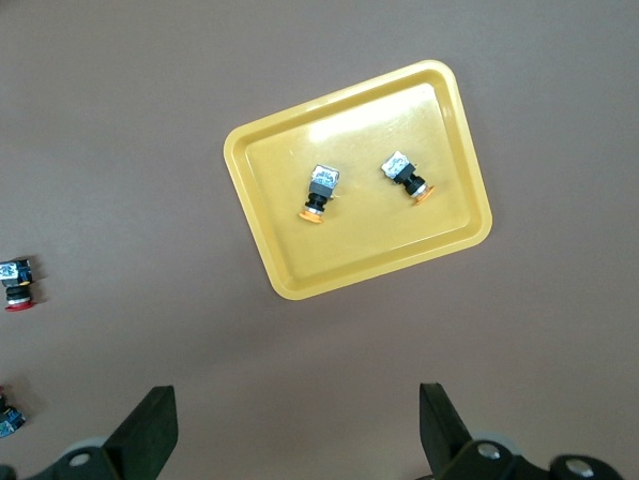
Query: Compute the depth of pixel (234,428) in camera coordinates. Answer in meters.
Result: Looks like 0.698 meters.
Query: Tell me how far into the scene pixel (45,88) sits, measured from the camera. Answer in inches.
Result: Around 24.0 inches.
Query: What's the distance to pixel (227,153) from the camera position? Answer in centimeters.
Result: Roughly 58.6 centimeters from the viewpoint.
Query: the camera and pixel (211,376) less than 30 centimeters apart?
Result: no
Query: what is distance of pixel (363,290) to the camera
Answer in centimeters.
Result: Close to 63.8 centimeters.
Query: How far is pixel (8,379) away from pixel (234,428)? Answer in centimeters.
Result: Looks like 39.7 centimeters.
